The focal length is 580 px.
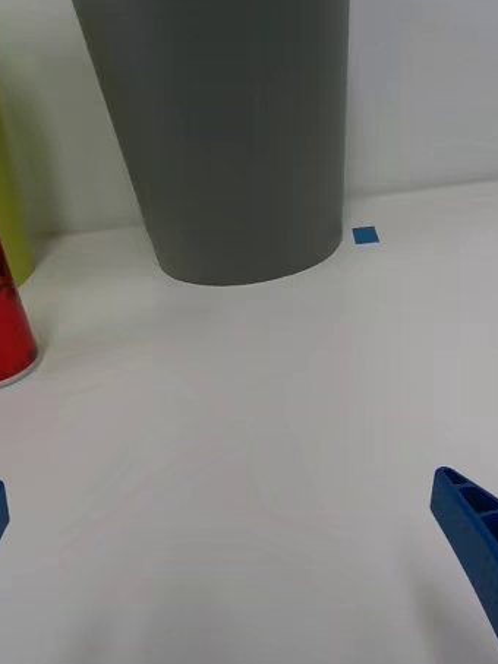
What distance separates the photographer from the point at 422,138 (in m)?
0.555

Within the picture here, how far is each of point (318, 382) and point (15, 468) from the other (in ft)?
0.528

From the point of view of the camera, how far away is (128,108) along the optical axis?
383 mm

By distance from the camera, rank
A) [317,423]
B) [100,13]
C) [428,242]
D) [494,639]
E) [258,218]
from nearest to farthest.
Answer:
[494,639]
[317,423]
[100,13]
[258,218]
[428,242]

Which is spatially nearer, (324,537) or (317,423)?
(324,537)

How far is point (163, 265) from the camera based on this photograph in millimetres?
467

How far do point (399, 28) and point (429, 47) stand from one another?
0.033m

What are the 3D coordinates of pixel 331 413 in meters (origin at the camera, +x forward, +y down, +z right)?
(0.287, 0.040, 0.041)

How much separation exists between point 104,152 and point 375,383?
39.0 cm

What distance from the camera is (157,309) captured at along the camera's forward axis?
0.414 metres

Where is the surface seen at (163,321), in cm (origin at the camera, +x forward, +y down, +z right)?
(39.8, -0.8, -6.0)

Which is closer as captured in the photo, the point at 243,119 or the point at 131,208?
the point at 243,119

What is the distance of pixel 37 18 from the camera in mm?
498

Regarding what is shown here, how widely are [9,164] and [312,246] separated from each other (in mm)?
260

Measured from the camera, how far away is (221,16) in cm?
33.3

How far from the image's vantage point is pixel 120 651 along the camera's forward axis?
190mm

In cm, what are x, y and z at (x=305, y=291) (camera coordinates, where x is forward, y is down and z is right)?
(41.0, -2.9, 4.0)

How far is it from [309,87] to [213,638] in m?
0.326

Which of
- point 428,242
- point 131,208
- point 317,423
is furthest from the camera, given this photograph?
point 131,208

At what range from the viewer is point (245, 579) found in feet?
0.687

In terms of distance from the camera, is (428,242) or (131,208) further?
(131,208)

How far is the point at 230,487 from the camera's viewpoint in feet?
0.822

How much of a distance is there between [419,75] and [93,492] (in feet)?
1.527
